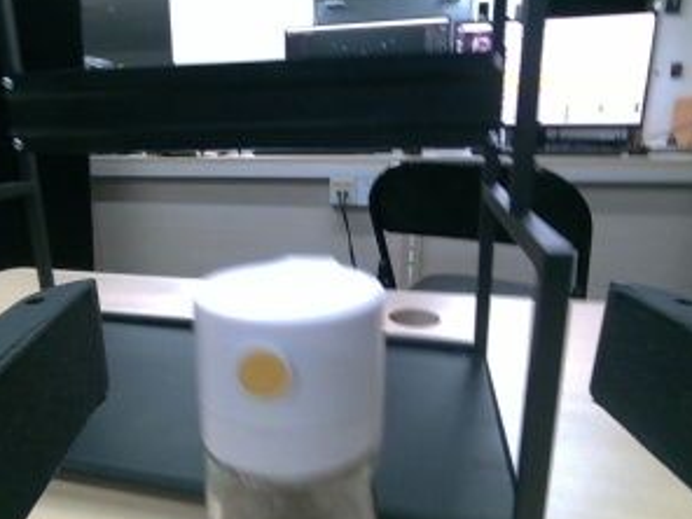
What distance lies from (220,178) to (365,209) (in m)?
0.505

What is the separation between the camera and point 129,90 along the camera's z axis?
36.2 cm

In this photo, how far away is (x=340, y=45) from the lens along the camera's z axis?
6.327 ft

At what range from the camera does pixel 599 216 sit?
1.576 meters

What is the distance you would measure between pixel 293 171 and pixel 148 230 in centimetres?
58.3

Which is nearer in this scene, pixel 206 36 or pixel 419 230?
pixel 419 230

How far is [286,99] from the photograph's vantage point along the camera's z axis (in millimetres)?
347

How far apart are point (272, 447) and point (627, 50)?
76.26 inches

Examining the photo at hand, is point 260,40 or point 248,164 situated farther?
point 260,40

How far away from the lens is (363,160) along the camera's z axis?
1.626 metres

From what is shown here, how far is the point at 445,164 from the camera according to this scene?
1.103m

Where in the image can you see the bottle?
(288, 379)

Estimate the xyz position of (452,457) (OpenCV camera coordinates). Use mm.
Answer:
(60, 113, 296)

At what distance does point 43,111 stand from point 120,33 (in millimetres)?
4803

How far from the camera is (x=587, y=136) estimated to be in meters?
1.897

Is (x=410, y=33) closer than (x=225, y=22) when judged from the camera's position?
Yes

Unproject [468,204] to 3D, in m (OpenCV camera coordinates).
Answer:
(0.258, -0.116, 1.109)

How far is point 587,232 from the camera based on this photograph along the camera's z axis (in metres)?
1.075
